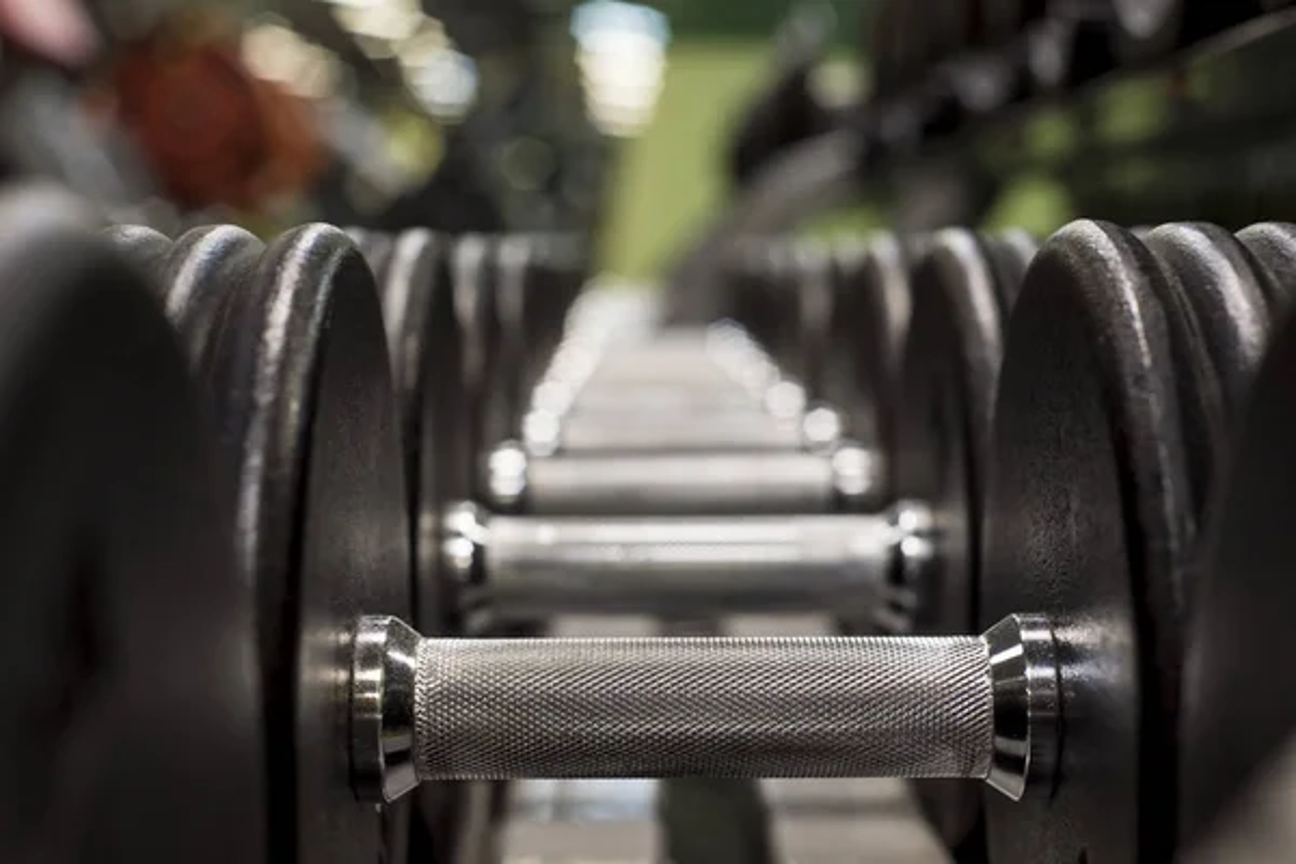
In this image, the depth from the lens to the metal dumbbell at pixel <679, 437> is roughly 93 cm.
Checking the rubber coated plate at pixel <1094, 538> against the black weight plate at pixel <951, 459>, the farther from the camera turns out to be the black weight plate.
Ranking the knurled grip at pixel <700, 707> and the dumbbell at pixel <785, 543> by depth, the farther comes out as the dumbbell.
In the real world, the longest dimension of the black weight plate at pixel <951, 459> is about 18 cm.
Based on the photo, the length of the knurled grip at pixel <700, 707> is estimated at 16 cm.
